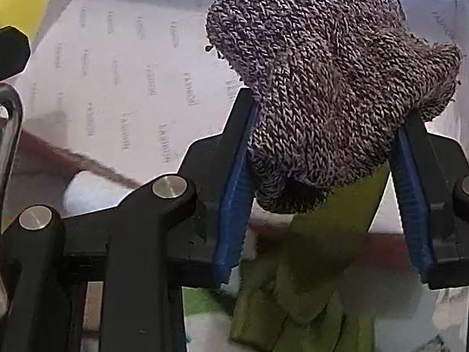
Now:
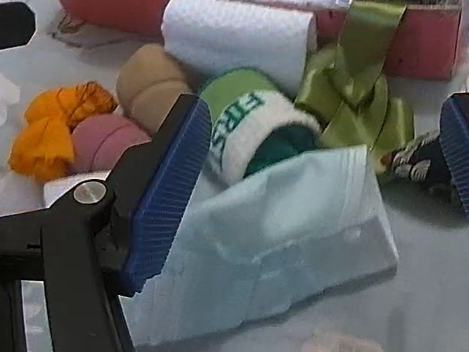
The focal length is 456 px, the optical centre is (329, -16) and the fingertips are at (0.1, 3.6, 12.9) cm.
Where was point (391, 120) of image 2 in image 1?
[346, 336]
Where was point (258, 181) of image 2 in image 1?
out of view
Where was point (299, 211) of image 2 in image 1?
out of view
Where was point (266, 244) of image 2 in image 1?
out of view
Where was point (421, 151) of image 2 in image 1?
out of view
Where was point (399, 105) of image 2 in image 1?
[357, 320]
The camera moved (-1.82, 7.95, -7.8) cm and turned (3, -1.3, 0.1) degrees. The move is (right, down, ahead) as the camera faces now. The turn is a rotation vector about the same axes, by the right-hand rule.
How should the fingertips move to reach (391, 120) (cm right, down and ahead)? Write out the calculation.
Match in image 1: (346, 336)
Lens distortion: too large to triangulate
Depth by eye ≈ 20.5 cm
Right of the camera ≈ 2.9 cm
Down from the camera ≈ 6.3 cm
Offset = (right, down, depth) - fingertips = (2.9, 6.3, 20.5) - (0.1, 3.6, 12.9) = (2.8, 2.7, 7.6) cm
Between the fingers? no
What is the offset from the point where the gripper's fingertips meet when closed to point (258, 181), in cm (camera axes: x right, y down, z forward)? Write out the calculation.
Match in image 1: out of view, so can't triangulate
Depth by eye ≈ 15.0 cm
Right of the camera ≈ -2.5 cm
Down from the camera ≈ 7.0 cm
Offset = (right, down, depth) - fingertips = (-2.5, 7.0, 15.0) - (0.1, 3.6, 12.9) = (-2.6, 3.4, 2.1) cm
Between the fingers? no
